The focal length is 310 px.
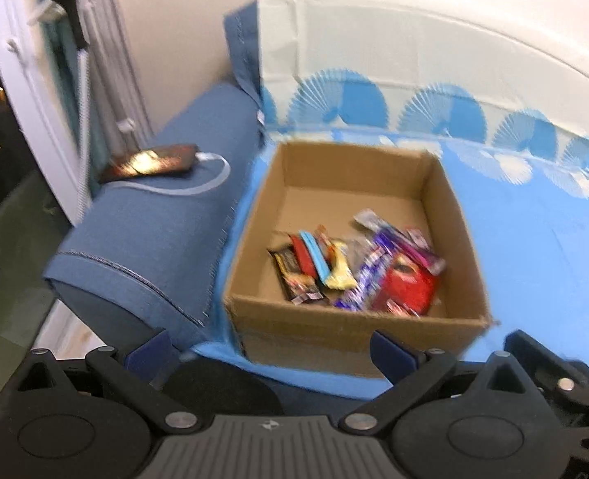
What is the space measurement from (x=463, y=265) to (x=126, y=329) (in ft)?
1.344

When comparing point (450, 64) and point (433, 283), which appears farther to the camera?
point (450, 64)

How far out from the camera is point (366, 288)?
1.239ft

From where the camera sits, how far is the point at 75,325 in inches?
34.44

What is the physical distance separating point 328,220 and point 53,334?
3.288 feet

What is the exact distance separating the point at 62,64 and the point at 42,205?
567 millimetres

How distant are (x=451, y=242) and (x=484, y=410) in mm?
372

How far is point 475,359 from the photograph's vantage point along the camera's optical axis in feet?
1.113

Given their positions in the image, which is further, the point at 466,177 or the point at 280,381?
the point at 466,177

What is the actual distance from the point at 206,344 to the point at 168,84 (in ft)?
3.067

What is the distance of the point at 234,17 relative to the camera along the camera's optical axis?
0.603m

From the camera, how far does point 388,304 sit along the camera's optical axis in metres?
0.366

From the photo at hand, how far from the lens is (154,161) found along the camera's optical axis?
40.7 cm

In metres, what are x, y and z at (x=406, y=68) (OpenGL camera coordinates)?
(0.284, 0.425, -0.639)

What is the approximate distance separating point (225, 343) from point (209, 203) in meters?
0.194

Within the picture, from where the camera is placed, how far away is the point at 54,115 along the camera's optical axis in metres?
0.707

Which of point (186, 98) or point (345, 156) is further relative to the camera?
point (186, 98)

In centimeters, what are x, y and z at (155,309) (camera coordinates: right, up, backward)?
(-14.7, -7.3, -29.3)

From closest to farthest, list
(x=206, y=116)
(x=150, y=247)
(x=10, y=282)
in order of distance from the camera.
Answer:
(x=150, y=247)
(x=206, y=116)
(x=10, y=282)

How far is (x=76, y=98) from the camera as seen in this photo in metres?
0.634

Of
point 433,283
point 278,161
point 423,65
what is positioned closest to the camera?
point 433,283

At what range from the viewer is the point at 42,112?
26.95 inches

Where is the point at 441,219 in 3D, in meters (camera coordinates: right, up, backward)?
(0.225, 0.033, -0.429)
